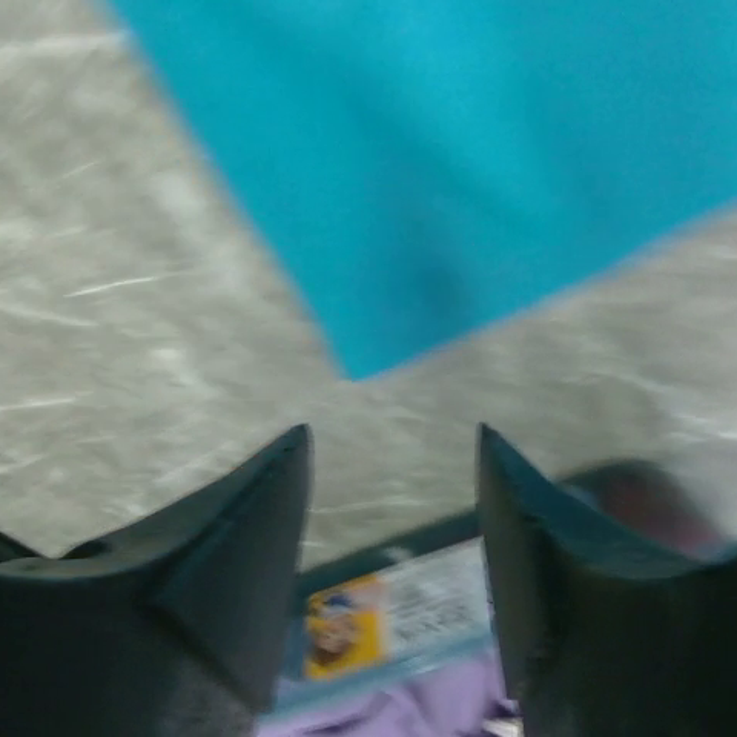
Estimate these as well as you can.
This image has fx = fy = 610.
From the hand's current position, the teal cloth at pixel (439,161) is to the right.
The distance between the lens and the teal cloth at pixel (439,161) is 20 cm.
